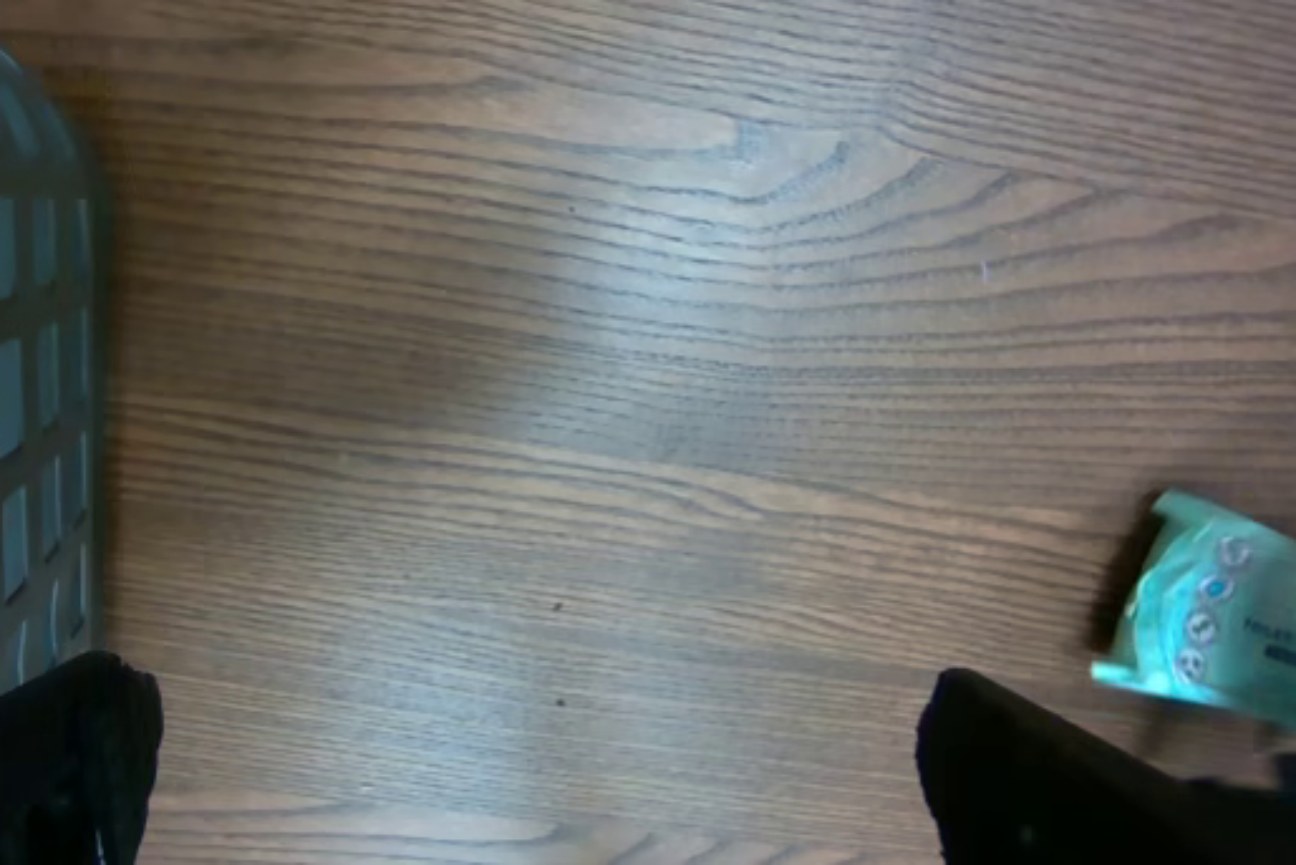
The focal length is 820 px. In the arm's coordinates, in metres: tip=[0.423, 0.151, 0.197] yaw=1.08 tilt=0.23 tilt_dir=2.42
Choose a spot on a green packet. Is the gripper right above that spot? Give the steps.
Green packet: at (1224, 636)
Where the gripper would land: (497, 378)
Gap right in the picture: about 0.271 m
Gap up in the picture: about -0.092 m
Picture right, in the arm's axes = (cos(yaw), sin(yaw)) = (cos(1.08), sin(1.08)) = (0.471, 0.882)
Picture up, in the arm's axes = (-sin(yaw), cos(yaw)) = (-0.882, 0.471)
Move = gap right * picture right + gap up * picture up = 0.271 * (0.471, 0.882) + (-0.092) * (-0.882, 0.471) = (0.209, 0.196) m
Target = tip + move = (0.423, 0.151) + (0.209, 0.196) = (0.632, 0.347) m
Length of the move = sqrt(0.209^2 + 0.196^2) = 0.287 m
Lined up (within 0.02 m)? 0.287 >= 0.02, so no
